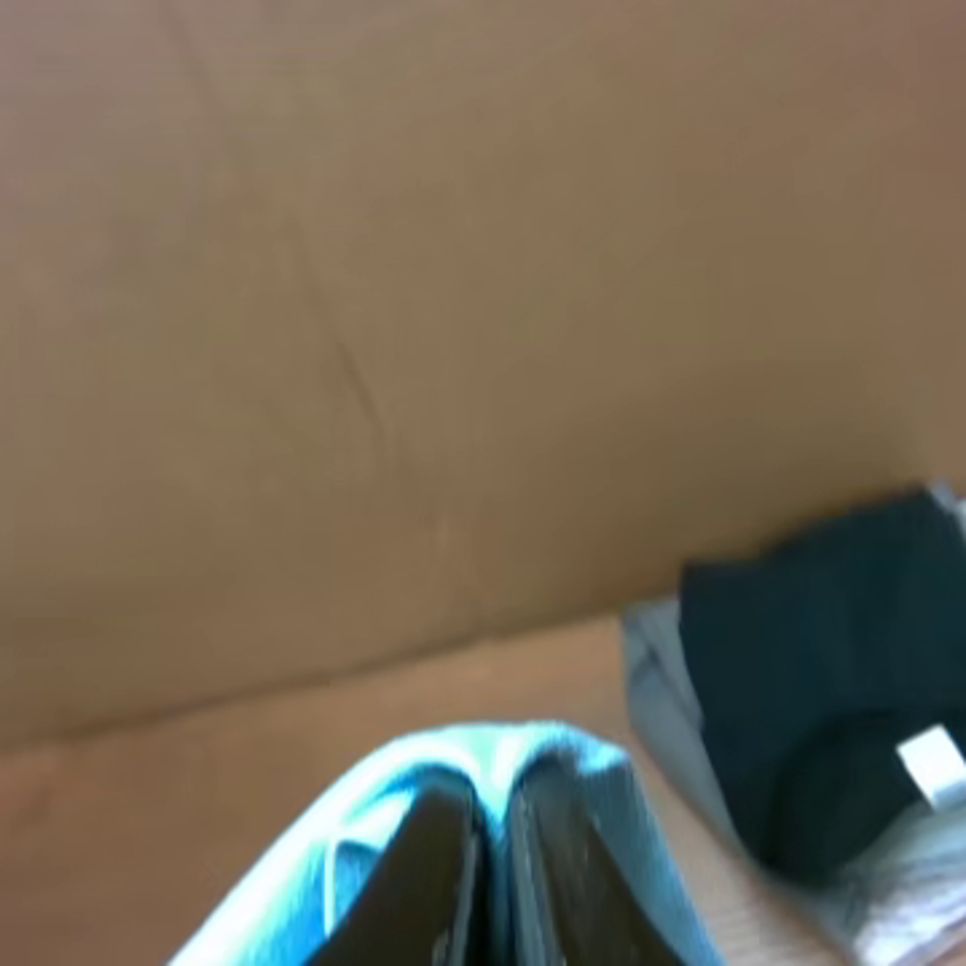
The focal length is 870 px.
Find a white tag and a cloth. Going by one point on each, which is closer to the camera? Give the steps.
White tag: at (927, 752), depth ≈ 46.2 cm
Cloth: at (862, 642), depth ≈ 51.4 cm
Comparison: 46.2 < 51.4
Closer to the camera: white tag
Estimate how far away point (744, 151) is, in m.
0.496
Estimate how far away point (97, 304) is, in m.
0.522
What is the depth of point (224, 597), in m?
0.718
